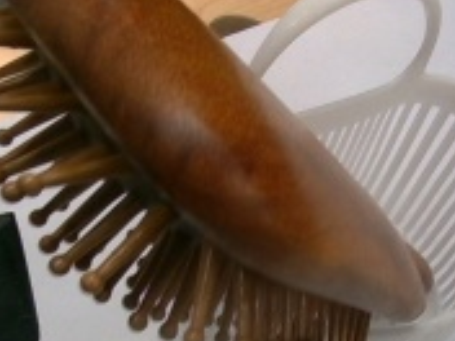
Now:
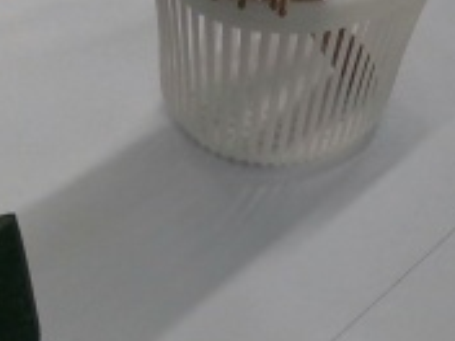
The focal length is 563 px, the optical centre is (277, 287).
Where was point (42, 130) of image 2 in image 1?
out of view
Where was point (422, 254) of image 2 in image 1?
out of view
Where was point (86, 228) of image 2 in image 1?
out of view
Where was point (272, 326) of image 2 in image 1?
out of view
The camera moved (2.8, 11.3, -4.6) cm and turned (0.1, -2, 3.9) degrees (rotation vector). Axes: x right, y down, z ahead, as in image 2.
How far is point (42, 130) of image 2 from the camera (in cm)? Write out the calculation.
Match in image 1: out of view, so can't triangulate
Depth by eye ≈ 27.8 cm
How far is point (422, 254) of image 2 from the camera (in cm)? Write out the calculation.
Match in image 1: out of view, so can't triangulate
Depth by eye ≈ 27.3 cm
